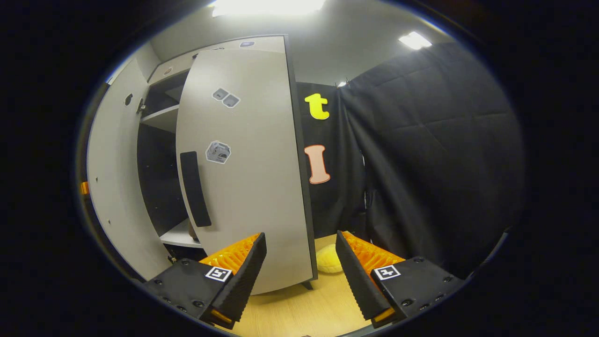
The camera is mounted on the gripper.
> How much distance lies between pixel (363,183) and pixel (321,151), point to point (inches)?
16.1 in
> How much distance lies between pixel (421,184) and pixel (310,158), point to point (inches)?
28.0 in
> How much distance lies between pixel (313,127) and pixel (365,175), point to point (inches)?
21.4 in
> Tell which is farther away: pixel (239,275) or pixel (313,127).
pixel (313,127)
> From the camera, how far is pixel (421,184) (inches)?
23.1 in
> Need depth of pixel (310,158) from the camera. Give it in inches.
38.4 in
> What's the camera's distance to pixel (365,175) (inches)?
40.4 in
> What distance separates pixel (321,151) from the camera (inches)?
40.1 in
